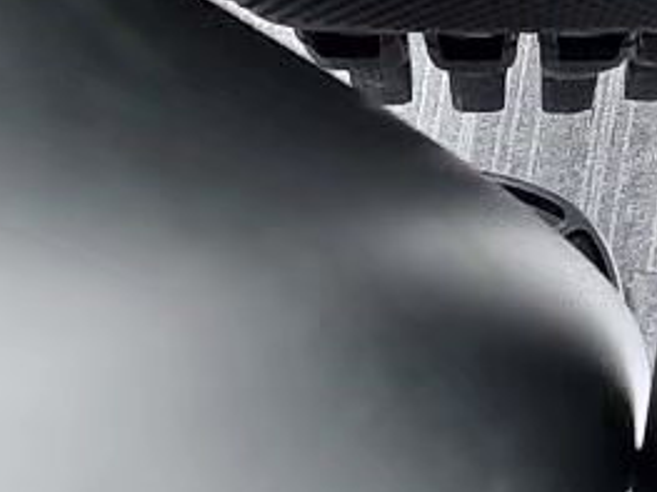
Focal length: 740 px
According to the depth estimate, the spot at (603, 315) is 8.6 centimetres from the camera.
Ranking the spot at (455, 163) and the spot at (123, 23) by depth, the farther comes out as the spot at (455, 163).
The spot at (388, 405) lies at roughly 6.2 centimetres from the camera.
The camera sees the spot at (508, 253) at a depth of 7.6 centimetres.
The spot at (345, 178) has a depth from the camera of 6.6 centimetres.
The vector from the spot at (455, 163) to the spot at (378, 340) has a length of 2.9 centimetres.
